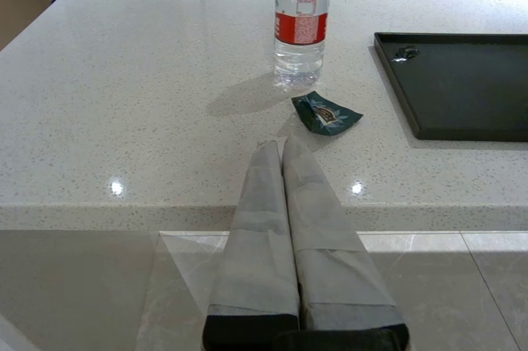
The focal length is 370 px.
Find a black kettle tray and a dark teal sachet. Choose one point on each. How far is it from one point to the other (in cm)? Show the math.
Black kettle tray: pixel (473, 90), depth ≈ 46.3 cm
Dark teal sachet: pixel (327, 113), depth ≈ 43.2 cm
Difference in the image plane ≈ 19.5 cm
Depth difference = 46.3 - 43.2 = 3.1 cm
Distance = sqrt(difference in the image plane^2 + depth difference^2) = sqrt(19.5^2 + 3.1^2) = 19.7 cm
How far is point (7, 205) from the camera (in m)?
0.344
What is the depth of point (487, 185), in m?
0.352
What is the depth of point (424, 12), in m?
0.657
